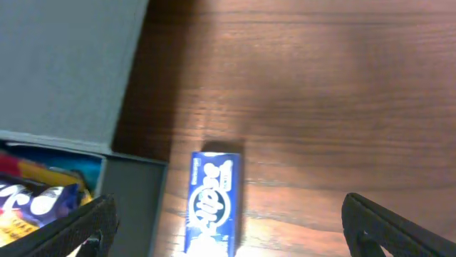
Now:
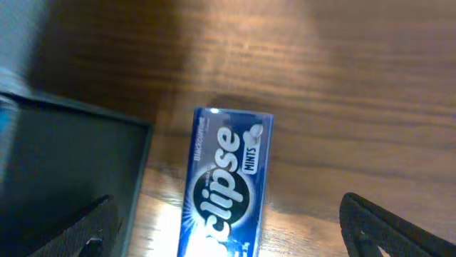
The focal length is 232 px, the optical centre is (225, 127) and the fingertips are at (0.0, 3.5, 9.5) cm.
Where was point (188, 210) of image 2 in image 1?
[189, 216]
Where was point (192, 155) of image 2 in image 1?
[190, 182]
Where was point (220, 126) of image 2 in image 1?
[206, 162]
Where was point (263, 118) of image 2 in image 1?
[233, 156]
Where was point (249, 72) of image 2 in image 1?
[226, 126]
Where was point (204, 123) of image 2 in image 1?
[197, 161]
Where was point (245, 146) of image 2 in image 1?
[221, 174]
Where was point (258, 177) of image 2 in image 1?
[232, 193]
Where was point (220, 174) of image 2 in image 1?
[208, 192]
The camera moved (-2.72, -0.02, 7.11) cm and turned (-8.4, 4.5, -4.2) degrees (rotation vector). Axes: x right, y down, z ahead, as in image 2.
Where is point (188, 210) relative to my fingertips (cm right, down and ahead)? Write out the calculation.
In image 1: (189, 216)
Lens distortion: small
Corrected for the turn = (189, 216) rotated by (8.4, -4.5, 4.2) degrees = (167, 177)
Shift in y = 177 - 210 = -33 px
Pixels from centre = 177 - 127 = 50 px
Depth = (focal length * move down - pixels from centre * move ahead) / shift = (232 * (-0.02) - 50 * 7.11) / (-33) = (-4.64 - 355.5) / (-33) = -360.14 / (-33) = 10.9 cm
Right of the camera = (x - centre x) * depth / focal length = (188 - 225) * 10.9 / 232 = -1.7 cm
Down from the camera = (y - centre y) * depth / focal length = (210 - 127) * 10.9 / 232 = 3.9 cm
From the fingertips = (right, down, depth) - fingertips = (-1.7, 3.9, 10.9) - (0.0, 3.5, 9.5) = (-1.7, 0.4, 1.4) cm
If I closed now, would that point be between the fingertips? maybe
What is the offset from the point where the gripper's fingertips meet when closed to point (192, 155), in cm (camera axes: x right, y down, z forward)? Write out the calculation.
In image 1: (190, 182)
Lens distortion: small
Corrected for the turn = (190, 182) rotated by (8.4, -4.5, 4.2) degrees = (169, 144)
Shift in x = 169 - 192 = -23 px
Pixels from centre = 169 - 225 = -56 px
Depth = (focal length * move right - pixels from centre * move ahead) / shift = (232 * (-2.72) - (-56) * 7.11) / (-23) = (-631.04 - (-398.16)) / (-23) = -232.88 / (-23) = 10.1 cm
Right of the camera = (x - centre x) * depth / focal length = (192 - 225) * 10.1 / 232 = -1.4 cm
Down from the camera = (y - centre y) * depth / focal length = (155 - 127) * 10.1 / 232 = 1.2 cm
From the fingertips = (right, down, depth) - fingertips = (-1.4, 1.2, 10.1) - (0.0, 3.5, 9.5) = (-1.4, -2.3, 0.6) cm
If I closed now, would that point be between the fingertips? maybe
